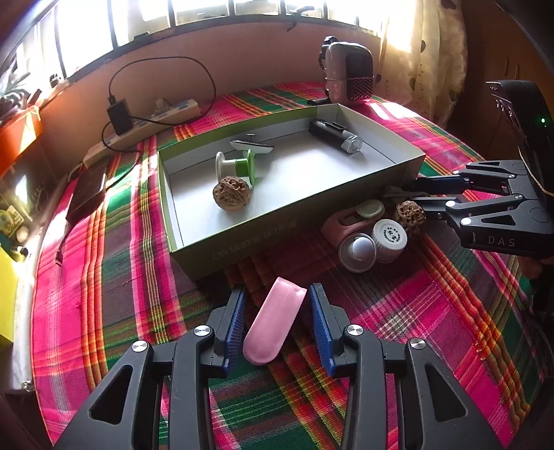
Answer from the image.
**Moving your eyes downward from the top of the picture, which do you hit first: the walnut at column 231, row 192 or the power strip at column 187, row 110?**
The power strip

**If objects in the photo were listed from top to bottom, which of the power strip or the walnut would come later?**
The walnut

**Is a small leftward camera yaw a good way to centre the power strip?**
Yes

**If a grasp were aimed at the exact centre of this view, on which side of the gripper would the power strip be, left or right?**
Left

